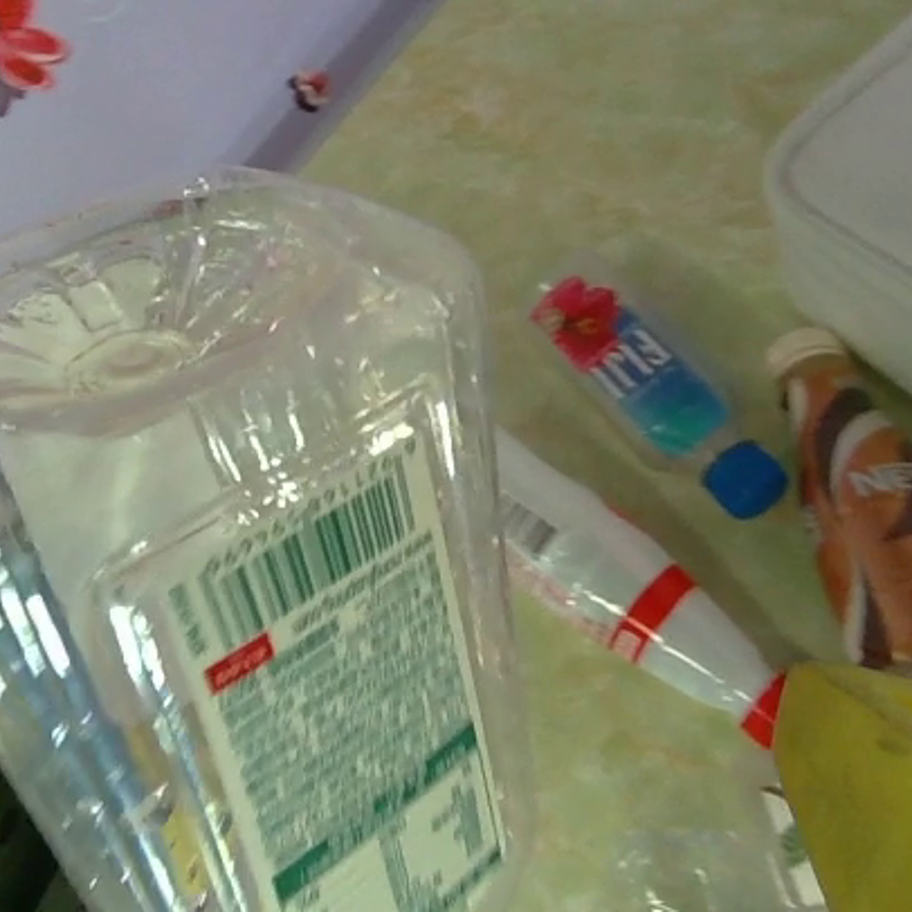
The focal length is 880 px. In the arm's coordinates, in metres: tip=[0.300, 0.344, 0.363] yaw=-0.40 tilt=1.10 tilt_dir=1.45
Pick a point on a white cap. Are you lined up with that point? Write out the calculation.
White cap: pixel (796, 344)
Spot straight below the gripper: (780, 891)
Gap right in the image ~ 0.070 m
Gap up in the image ~ 0.219 m
Image right, in the arm's axes = (cos(yaw), sin(yaw)) = (cos(-0.40), sin(-0.40)) = (0.921, -0.389)
Image up, in the arm's axes = (-sin(yaw), cos(yaw)) = (0.389, 0.921)
Move = gap right * image right + gap up * image up = 0.070 * (0.921, -0.389) + 0.219 * (0.389, 0.921) = (0.150, 0.174) m
New position = tip + move = (0.300, 0.344) + (0.150, 0.174) = (0.450, 0.518) m
Length of the move = sqrt(0.150**2 + 0.174**2) = 0.230 m
Lined up (within 0.02 m)? 0.230 >= 0.02, so no
